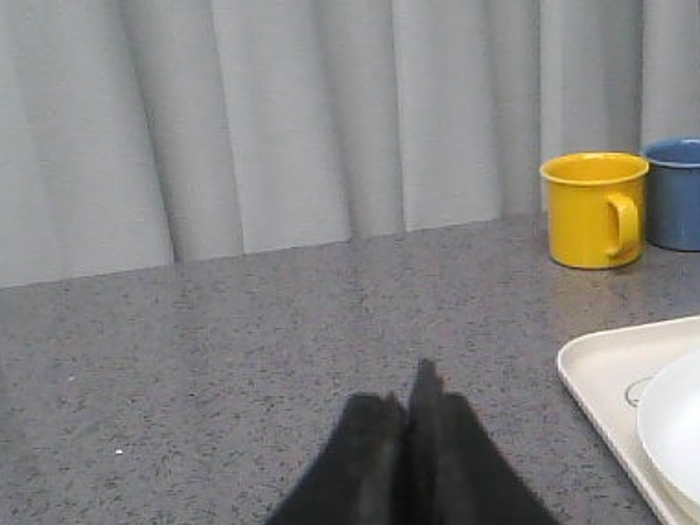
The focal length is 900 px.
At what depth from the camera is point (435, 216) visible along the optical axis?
783mm

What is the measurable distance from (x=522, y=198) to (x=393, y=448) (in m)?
0.719

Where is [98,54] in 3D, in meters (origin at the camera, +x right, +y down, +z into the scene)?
(-0.187, -0.156, 0.693)

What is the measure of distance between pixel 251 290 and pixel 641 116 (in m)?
0.373

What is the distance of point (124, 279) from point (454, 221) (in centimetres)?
27.9

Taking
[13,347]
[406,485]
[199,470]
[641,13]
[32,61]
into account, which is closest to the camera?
[406,485]

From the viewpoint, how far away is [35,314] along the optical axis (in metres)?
0.697

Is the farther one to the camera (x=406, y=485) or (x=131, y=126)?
(x=131, y=126)

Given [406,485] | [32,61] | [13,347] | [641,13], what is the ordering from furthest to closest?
1. [641,13]
2. [32,61]
3. [13,347]
4. [406,485]

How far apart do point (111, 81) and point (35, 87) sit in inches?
2.13

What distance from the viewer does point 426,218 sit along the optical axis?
781mm

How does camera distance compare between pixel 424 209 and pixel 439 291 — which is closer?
pixel 439 291

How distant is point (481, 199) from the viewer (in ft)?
2.570

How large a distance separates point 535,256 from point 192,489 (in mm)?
347

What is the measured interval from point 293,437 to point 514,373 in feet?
0.438

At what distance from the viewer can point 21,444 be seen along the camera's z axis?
51.4cm

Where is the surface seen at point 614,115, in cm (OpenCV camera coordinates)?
(23.1, -12.9, 77.6)

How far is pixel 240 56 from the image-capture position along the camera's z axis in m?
0.708

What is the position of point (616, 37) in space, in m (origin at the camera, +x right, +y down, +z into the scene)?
(0.226, -0.191, 0.755)

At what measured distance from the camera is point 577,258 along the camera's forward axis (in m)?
0.658

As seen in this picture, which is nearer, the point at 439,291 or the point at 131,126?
the point at 439,291

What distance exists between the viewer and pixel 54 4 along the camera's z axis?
677 millimetres

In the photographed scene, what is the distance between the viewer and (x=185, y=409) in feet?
1.732
